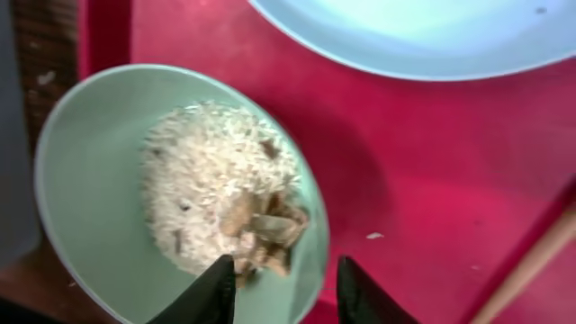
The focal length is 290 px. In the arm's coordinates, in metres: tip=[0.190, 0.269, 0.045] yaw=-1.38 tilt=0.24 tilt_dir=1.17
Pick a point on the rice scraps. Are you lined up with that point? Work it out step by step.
Rice scraps: pixel (207, 180)
Spot straight below the gripper: (300, 220)
Offset right in the picture: about -0.046 m
Offset up in the picture: about 0.011 m
Picture right, in the arm's axes = (cos(yaw), sin(yaw)) = (cos(-1.38), sin(-1.38)) = (0.190, -0.982)
Picture up, in the arm's axes = (-sin(yaw), cos(yaw)) = (0.982, 0.190)
Move = offset right * picture right + offset up * picture up = -0.046 * (0.190, -0.982) + 0.011 * (0.982, 0.190) = (0.002, 0.047) m
New position = tip + move = (0.190, 0.269) + (0.002, 0.047) = (0.192, 0.316) m
Length of the move = sqrt(0.002^2 + 0.047^2) = 0.047 m
Lined up (within 0.02 m)? 0.047 >= 0.02, so no
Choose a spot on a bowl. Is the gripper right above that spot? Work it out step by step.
Bowl: pixel (81, 171)
Spot straight below the gripper: (300, 220)
Offset right in the picture: about -0.090 m
Offset up in the picture: about 0.020 m
Picture right, in the arm's axes = (cos(yaw), sin(yaw)) = (cos(-1.38), sin(-1.38)) = (0.190, -0.982)
Picture up, in the arm's axes = (-sin(yaw), cos(yaw)) = (0.982, 0.190)
Move = offset right * picture right + offset up * picture up = -0.090 * (0.190, -0.982) + 0.020 * (0.982, 0.190) = (0.003, 0.092) m
New position = tip + move = (0.190, 0.269) + (0.003, 0.092) = (0.193, 0.361) m
Length of the move = sqrt(0.003^2 + 0.092^2) = 0.092 m
Lined up (within 0.02 m)? 0.092 >= 0.02, so no
